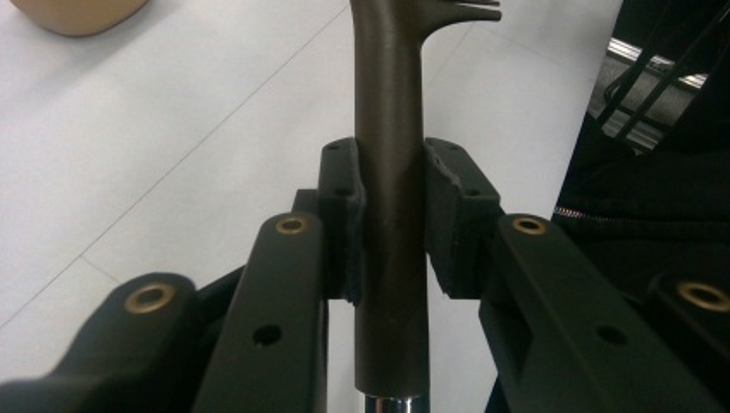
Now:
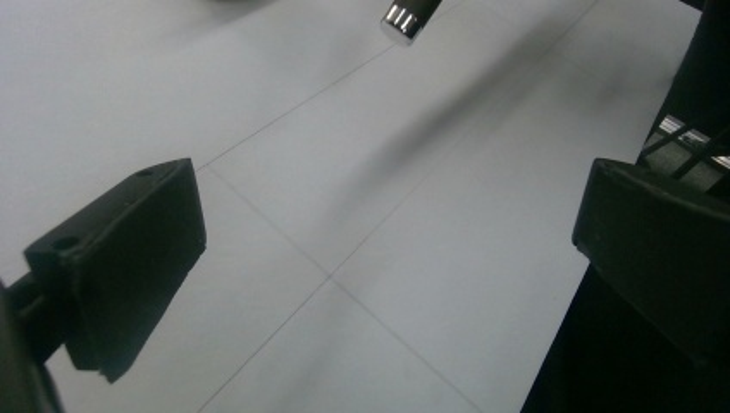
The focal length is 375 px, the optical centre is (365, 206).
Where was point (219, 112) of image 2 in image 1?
[92, 185]
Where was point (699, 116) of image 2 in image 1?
[662, 39]
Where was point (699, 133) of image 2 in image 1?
[663, 57]
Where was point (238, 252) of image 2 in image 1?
hidden
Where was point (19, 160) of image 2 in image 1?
out of view
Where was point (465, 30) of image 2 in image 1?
hidden
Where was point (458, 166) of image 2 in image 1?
hidden
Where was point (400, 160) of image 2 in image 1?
hidden
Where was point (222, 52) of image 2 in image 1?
[90, 107]
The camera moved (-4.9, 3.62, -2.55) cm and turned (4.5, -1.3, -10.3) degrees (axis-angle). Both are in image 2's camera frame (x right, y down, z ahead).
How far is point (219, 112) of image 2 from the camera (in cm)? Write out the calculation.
Same point in image 1: (92, 185)
Lens distortion: small
Without the rotation = (92, 185) rotated by (-4.5, 1.3, 10.3) degrees = (112, 168)
Disparity in x = 112 - 219 = -107 px
Pixels from centre = 112 - 365 = -253 px
Depth = (focal length * move right - pixels from centre * move ahead) / disparity = (375 * (-4.9) - (-253) * (-2.55)) / (-107) = (-1837.5 - 645.15) / (-107) = -2482.65 / (-107) = 23.2 cm
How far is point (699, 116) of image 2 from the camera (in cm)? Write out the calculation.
Same point in image 1: (662, 39)
Lens distortion: small
Without the rotation = (662, 39) rotated by (-4.5, 1.3, 10.3) degrees = (691, 126)
Disparity in y = 126 - 116 = 10 px
Pixels from centre = 126 - 206 = -80 px
Depth = (focal length * move down - pixels from centre * move ahead) / disparity = (375 * 3.62 - (-80) * (-2.55)) / 10 = (1357.5 - 204) / 10 = 1153.5 / 10 = 115.3 cm
